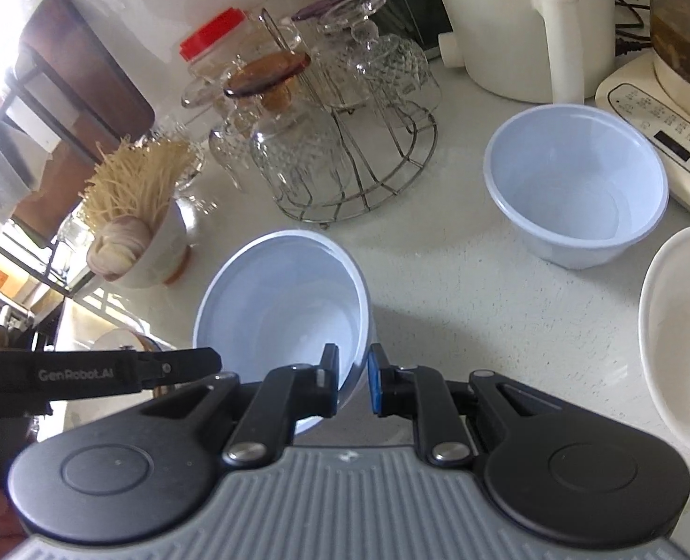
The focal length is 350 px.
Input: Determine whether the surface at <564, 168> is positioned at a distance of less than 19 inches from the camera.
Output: yep
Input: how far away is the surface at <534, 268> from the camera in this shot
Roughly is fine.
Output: 8 inches
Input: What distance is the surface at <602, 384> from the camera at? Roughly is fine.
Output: 6 inches
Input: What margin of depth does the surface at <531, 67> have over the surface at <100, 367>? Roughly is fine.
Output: 4 inches
